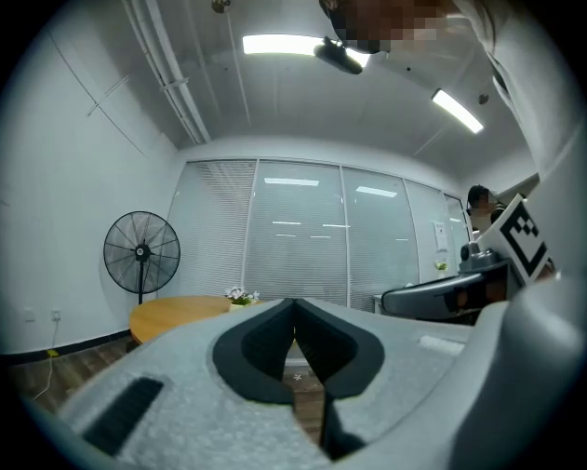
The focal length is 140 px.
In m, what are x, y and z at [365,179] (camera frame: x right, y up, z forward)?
(0.986, 0.763, 1.729)

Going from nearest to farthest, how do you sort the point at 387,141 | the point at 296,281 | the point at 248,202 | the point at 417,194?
the point at 296,281 < the point at 248,202 < the point at 417,194 < the point at 387,141

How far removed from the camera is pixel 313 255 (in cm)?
144.7

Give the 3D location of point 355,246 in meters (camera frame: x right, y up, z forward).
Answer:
(0.699, -0.128, 1.503)

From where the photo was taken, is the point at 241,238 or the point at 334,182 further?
the point at 334,182

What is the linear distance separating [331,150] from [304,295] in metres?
1.929

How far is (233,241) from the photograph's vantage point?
4.617 feet

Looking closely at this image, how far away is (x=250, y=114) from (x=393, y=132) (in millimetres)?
2728

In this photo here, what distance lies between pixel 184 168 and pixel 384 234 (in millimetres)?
2796

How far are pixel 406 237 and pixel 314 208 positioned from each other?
1.301 meters

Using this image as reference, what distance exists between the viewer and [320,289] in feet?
4.505

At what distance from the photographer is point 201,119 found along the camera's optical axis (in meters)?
1.302

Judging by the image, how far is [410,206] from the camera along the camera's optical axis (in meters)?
1.708

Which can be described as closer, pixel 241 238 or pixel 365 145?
pixel 241 238

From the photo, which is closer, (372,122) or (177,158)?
(177,158)

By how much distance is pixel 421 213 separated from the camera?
5.592ft

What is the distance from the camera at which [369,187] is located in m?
1.702

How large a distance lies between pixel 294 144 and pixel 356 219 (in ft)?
4.327

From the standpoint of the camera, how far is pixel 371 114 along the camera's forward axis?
184.5cm

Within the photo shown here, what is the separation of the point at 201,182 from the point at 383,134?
314.5 centimetres

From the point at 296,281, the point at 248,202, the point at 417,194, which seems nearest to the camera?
the point at 296,281

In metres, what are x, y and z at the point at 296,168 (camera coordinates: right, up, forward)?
(0.036, 0.835, 1.668)

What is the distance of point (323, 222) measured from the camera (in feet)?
5.029
